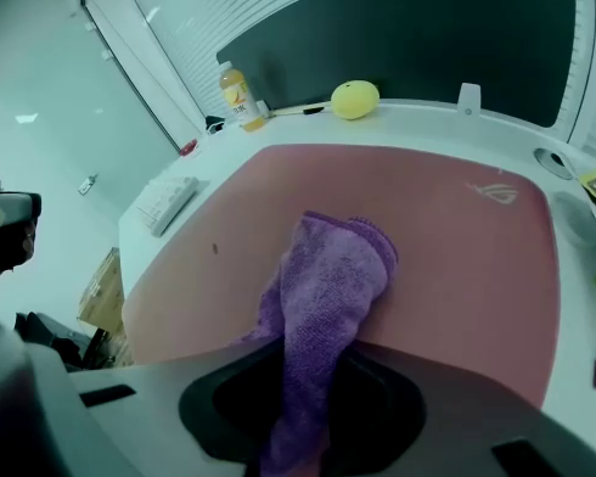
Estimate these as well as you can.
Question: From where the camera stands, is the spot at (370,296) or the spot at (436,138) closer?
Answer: spot at (370,296)

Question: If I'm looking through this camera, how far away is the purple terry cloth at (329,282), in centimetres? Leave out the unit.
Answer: 9.3

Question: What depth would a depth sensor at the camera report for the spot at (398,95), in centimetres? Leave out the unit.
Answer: 28.0

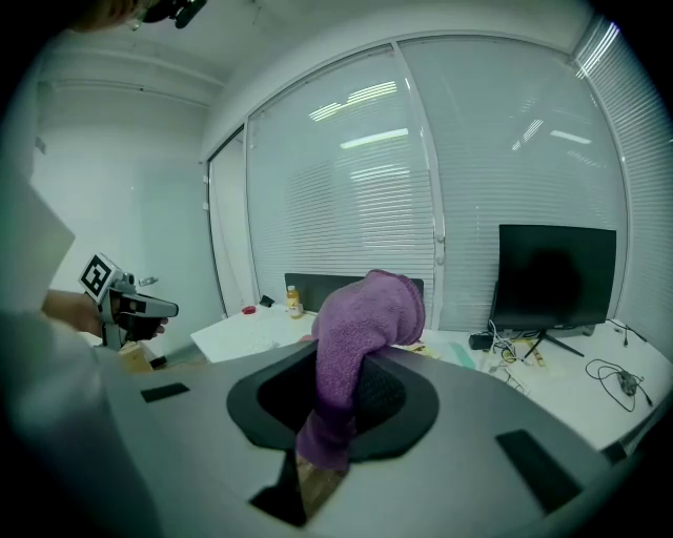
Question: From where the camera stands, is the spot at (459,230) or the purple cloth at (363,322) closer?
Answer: purple cloth at (363,322)

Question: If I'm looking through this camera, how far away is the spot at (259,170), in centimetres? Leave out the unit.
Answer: 99.7

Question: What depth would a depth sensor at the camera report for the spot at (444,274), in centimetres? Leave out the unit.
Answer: 59.1

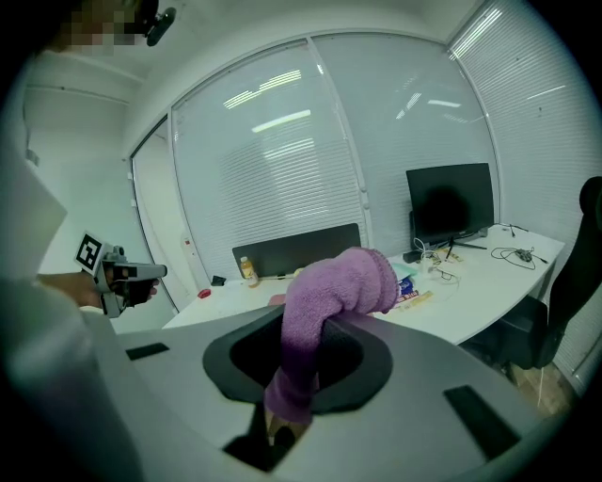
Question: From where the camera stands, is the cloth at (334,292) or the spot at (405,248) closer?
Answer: cloth at (334,292)

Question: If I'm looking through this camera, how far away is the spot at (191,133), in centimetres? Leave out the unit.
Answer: 75.2

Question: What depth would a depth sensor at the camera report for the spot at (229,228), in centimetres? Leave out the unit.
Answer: 88.3

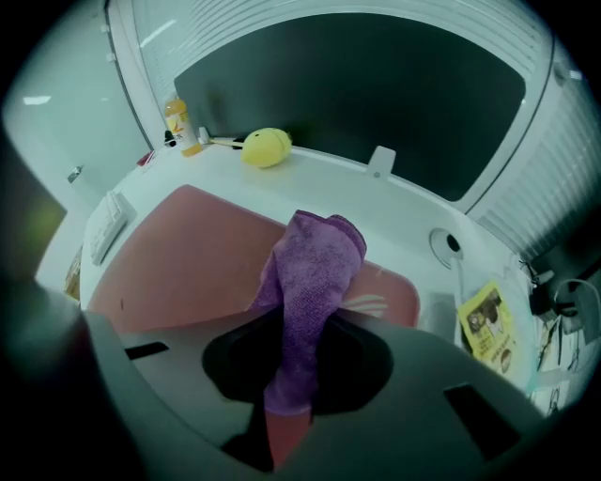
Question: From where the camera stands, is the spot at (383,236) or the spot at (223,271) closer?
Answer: spot at (223,271)

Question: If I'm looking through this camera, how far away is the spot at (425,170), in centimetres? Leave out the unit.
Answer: 16.9

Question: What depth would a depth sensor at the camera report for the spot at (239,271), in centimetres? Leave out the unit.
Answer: 14.1

